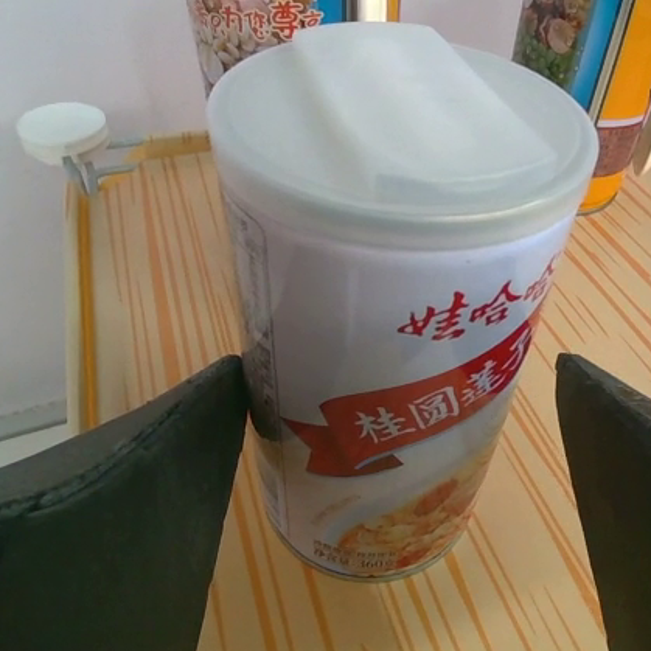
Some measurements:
Which way, right or left in the camera view, would the white round knob @ column 56, row 131 need to slide to close the horizontal gap with the can @ column 398, row 208?

Right

Using a camera frame where z increases straight out from the lens, is the z value of the white round knob @ column 56, row 131 smaller than that of the can @ column 398, row 208?

No

If a robot cleared objects in order of distance from the camera, nearest first, would the white round knob @ column 56, row 131 be cleared before the can @ column 398, row 208?

No

Looking at this photo, which side of the can @ column 398, row 208 holds the white round knob @ column 56, row 131, left or right?

Left

